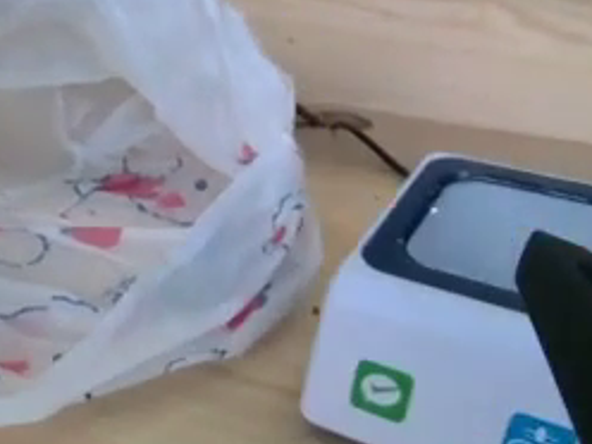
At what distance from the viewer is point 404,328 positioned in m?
0.254

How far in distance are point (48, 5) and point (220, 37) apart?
0.109 meters

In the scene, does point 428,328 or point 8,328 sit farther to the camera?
point 8,328

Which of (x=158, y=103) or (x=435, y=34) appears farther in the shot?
(x=435, y=34)

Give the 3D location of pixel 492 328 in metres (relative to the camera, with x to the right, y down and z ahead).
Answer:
(0.058, 0.032, 0.246)

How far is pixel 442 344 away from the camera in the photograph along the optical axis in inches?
9.89

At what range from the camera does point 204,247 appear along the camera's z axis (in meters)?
0.348

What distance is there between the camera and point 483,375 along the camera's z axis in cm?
24.8

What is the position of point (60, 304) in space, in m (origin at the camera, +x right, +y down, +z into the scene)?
(-0.102, 0.035, 0.326)

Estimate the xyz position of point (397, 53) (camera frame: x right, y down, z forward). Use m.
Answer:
(0.074, -0.128, 0.630)

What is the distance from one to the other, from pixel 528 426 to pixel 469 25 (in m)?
0.423

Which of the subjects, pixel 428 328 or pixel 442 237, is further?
pixel 442 237

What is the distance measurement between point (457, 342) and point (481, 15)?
41.1cm

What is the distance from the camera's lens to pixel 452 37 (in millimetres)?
617

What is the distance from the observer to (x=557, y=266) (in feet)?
0.400

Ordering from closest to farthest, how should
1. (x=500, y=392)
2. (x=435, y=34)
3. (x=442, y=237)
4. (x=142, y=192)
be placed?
(x=500, y=392)
(x=442, y=237)
(x=142, y=192)
(x=435, y=34)

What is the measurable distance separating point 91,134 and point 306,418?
283 mm

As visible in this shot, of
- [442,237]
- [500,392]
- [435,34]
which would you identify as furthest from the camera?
[435,34]

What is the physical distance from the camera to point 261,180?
1.232 ft

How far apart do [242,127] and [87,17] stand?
0.395 feet

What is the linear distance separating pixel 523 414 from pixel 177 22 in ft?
0.959

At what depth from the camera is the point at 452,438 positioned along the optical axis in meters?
0.256

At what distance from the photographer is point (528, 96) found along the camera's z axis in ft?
2.033
